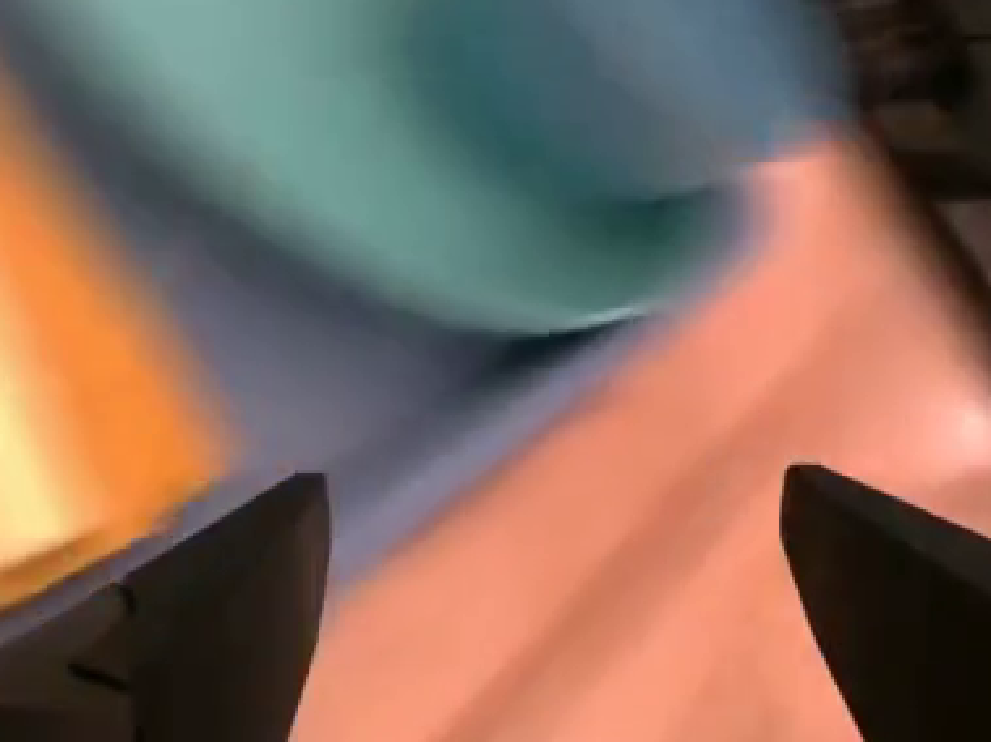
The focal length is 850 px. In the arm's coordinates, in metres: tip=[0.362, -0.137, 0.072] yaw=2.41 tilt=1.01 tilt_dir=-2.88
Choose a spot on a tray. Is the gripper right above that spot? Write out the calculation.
Tray: pixel (388, 403)
Where the gripper would land: (256, 581)
Gap right in the image ≈ 0.029 m
Gap up in the image ≈ 0.044 m
Image right, in the arm's axes = (cos(yaw), sin(yaw)) = (cos(2.41), sin(2.41)) = (-0.744, 0.668)
Image up, in the arm's axes = (-sin(yaw), cos(yaw)) = (-0.668, -0.744)
Move = gap right × image right + gap up × image up = 0.029 × (-0.744, 0.668) + 0.044 × (-0.668, -0.744) = (-0.051, -0.013) m
New position = tip + move = (0.362, -0.137) + (-0.051, -0.013) = (0.311, -0.150) m
Distance to move = √((-0.051)² + (-0.013)²) = 0.053 m
Lined up (within 0.02 m)? 0.053 ≥ 0.02, so no
